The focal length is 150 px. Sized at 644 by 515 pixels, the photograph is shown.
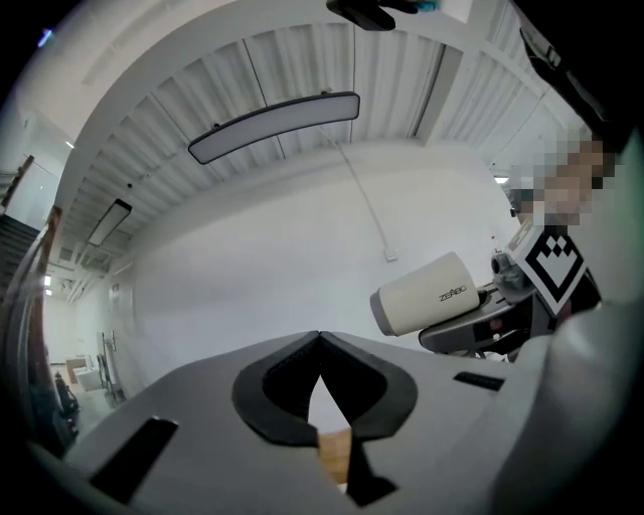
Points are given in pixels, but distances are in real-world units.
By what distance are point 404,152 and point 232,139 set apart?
1.434 metres

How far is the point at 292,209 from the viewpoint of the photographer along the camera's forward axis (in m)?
1.103

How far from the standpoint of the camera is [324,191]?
1.117 meters

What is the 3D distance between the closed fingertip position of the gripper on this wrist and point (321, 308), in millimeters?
860

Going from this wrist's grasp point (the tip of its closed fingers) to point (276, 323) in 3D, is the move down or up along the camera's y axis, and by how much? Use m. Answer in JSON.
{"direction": "down", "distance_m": 0.374}

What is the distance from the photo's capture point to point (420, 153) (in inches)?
45.64

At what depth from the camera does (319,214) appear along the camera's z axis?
1073mm

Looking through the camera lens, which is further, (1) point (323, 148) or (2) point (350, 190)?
(1) point (323, 148)

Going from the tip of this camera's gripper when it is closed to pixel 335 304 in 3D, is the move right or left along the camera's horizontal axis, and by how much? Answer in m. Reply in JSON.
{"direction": "right", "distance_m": 0.085}

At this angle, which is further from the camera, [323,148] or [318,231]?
[323,148]

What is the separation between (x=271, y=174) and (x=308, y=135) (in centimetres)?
47.4

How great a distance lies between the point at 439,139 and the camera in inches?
47.64

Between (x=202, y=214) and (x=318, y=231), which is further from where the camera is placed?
(x=202, y=214)

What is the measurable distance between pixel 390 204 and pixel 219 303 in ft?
4.859

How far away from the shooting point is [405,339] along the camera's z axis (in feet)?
2.713

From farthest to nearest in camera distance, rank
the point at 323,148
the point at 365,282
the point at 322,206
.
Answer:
the point at 323,148 > the point at 322,206 > the point at 365,282

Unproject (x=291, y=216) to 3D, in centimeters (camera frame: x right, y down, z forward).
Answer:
(-21.8, -30.9, 108.9)

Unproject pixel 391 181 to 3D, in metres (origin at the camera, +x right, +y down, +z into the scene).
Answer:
(0.580, -0.628, 1.094)

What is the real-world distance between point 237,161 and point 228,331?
1417mm

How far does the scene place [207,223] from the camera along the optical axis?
1.157 m

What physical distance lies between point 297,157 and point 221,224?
0.898 m

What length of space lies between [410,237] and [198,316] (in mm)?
1719

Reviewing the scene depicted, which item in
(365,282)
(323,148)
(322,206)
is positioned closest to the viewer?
(365,282)

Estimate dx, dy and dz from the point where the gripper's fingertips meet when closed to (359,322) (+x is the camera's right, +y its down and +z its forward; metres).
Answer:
(0.235, 0.346, 0.779)

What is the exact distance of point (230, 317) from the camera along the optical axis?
961 millimetres

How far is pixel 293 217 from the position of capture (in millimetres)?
1085

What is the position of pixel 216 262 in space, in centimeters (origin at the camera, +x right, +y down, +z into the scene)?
(-82.1, 2.9, 106.5)
